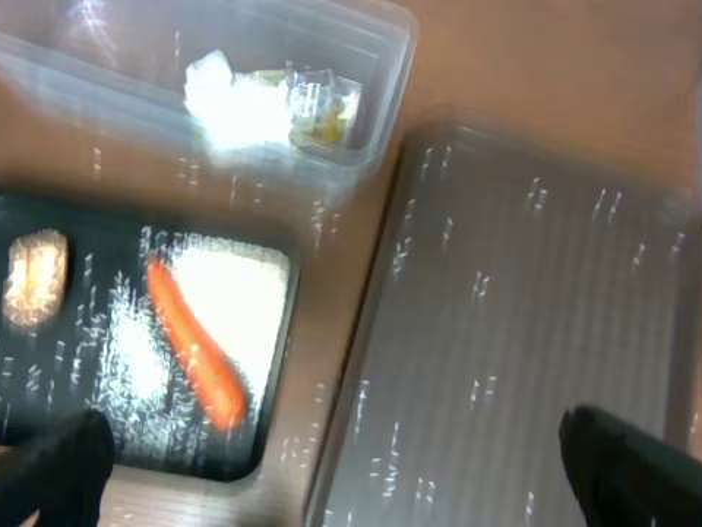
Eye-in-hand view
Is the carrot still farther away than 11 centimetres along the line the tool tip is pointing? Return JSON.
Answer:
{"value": true}
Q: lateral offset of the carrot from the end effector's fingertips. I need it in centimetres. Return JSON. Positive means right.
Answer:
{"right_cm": -10.1}
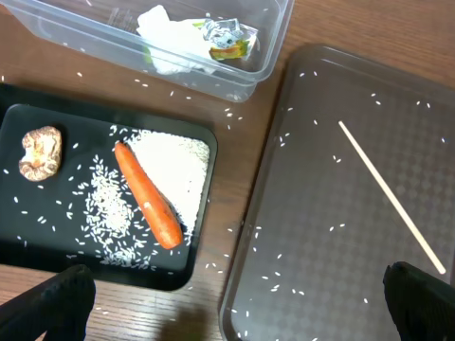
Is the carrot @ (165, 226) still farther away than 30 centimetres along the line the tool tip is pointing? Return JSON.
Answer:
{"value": false}
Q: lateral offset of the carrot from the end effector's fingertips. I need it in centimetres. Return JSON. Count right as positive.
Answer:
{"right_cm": -8.3}
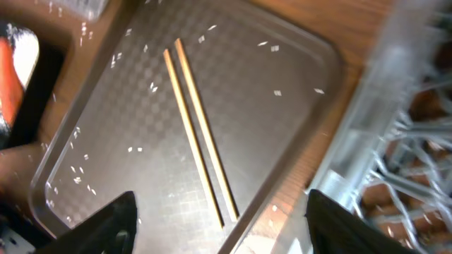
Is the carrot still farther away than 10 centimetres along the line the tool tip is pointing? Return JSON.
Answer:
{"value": true}
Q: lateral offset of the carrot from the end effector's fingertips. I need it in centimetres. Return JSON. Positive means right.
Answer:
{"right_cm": -32.5}
